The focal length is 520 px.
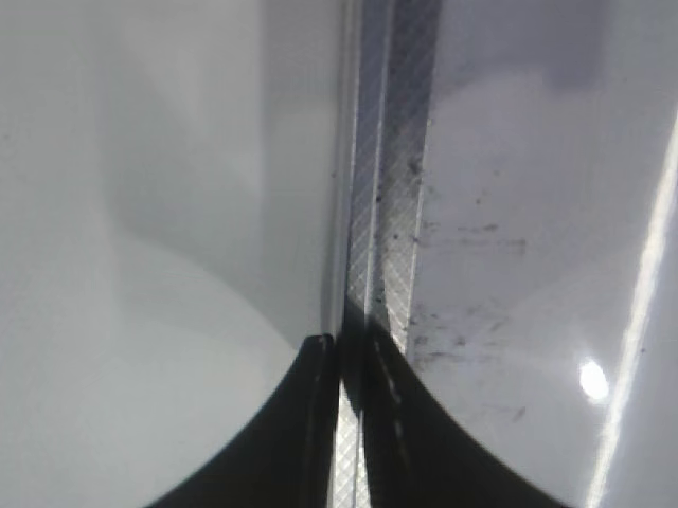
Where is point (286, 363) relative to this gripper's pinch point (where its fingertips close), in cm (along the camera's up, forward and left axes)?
(0.2, 0.3, 1.5)

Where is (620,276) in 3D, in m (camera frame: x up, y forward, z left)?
(-0.010, 0.127, -0.068)

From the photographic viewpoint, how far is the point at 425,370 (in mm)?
126

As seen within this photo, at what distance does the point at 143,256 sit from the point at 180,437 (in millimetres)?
47

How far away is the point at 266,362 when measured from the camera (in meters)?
0.122

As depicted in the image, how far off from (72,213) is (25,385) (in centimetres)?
4.2

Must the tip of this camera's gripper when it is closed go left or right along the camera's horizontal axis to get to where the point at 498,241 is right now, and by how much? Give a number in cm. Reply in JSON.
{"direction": "right", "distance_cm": 3.4}

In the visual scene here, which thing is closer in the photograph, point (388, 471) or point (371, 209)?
point (388, 471)

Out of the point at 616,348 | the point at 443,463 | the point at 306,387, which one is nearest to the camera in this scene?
the point at 443,463

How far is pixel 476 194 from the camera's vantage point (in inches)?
4.45

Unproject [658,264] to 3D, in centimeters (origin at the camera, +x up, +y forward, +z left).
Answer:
(-0.7, 12.7, -7.7)

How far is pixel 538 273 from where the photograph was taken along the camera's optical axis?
0.122 m

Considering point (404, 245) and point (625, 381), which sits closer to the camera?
point (404, 245)

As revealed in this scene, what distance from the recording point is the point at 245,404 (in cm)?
12.5

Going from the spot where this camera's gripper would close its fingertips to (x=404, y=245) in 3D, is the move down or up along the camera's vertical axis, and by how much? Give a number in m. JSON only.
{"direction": "up", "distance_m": 0.030}

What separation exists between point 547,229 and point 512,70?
0.120 ft

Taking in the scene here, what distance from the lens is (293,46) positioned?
0.326 ft

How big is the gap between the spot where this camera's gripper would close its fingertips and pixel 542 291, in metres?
0.050

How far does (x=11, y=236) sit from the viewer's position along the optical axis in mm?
103

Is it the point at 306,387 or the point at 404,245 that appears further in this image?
the point at 404,245

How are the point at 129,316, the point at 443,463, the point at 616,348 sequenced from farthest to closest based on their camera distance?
the point at 616,348
the point at 129,316
the point at 443,463

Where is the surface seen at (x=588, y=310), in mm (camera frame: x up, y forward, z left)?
(-18, 128, -61)

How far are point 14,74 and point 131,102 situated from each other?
2.0 cm

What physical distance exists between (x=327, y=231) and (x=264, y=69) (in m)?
0.036

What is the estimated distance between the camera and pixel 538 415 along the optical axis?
0.451 ft

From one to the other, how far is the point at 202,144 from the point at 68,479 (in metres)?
0.087

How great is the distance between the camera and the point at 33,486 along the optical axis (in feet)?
0.404
